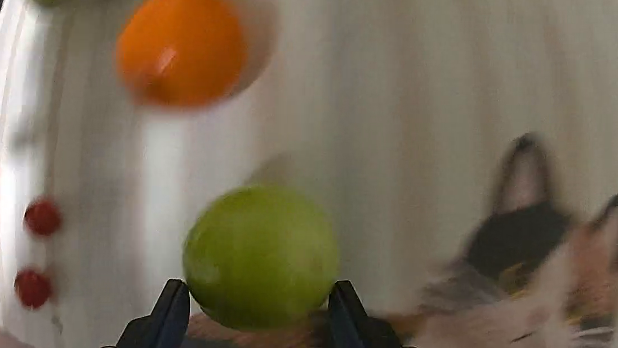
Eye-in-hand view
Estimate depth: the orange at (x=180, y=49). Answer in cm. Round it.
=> 13 centimeters
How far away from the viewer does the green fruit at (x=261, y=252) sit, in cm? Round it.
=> 11 centimeters
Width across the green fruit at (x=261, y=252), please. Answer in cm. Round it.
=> 6 centimeters
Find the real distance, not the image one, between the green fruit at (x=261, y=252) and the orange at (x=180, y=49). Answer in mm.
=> 87 millimeters
